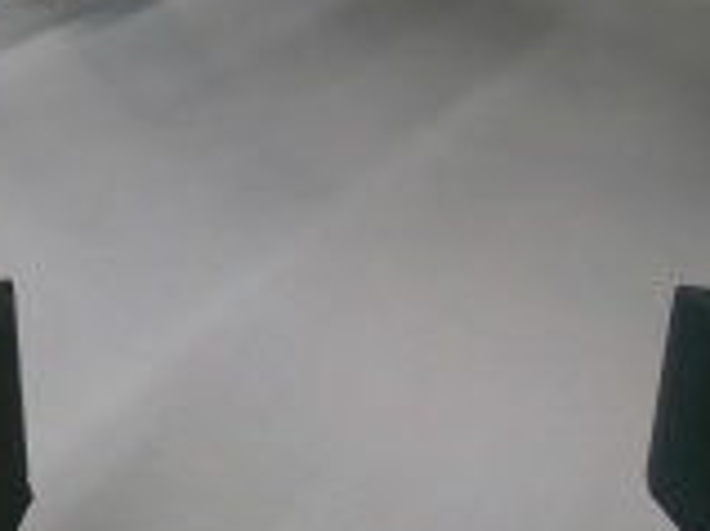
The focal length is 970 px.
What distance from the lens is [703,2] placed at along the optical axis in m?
0.31

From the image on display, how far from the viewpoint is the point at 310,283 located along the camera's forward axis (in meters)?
0.18

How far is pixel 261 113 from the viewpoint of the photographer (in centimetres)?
20.1

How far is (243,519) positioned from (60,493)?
0.03m

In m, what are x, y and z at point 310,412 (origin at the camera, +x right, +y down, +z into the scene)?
(-0.008, 0.025, 0.162)

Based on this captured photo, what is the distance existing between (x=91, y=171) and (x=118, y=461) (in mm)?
58

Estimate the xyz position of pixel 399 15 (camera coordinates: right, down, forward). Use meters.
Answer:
(0.010, -0.060, 0.241)

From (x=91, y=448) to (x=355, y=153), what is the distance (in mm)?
90

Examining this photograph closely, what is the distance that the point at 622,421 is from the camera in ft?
0.62

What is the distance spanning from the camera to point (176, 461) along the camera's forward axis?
14.6cm

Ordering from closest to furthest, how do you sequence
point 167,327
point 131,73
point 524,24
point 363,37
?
point 167,327 < point 131,73 < point 363,37 < point 524,24

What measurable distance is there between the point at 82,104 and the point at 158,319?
0.162 ft

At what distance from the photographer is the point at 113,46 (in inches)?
7.69

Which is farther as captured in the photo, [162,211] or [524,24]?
[524,24]

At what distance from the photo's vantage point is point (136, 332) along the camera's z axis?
15.7 cm

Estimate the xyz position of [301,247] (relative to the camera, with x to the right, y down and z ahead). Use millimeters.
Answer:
(-11, -3, 183)

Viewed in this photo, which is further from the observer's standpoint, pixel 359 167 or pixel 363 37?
pixel 363 37

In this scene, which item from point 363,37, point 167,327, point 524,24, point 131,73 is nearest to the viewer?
point 167,327

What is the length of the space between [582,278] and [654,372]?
24 mm

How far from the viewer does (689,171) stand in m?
0.25

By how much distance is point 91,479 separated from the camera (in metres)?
0.14

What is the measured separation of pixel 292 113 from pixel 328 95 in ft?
0.04
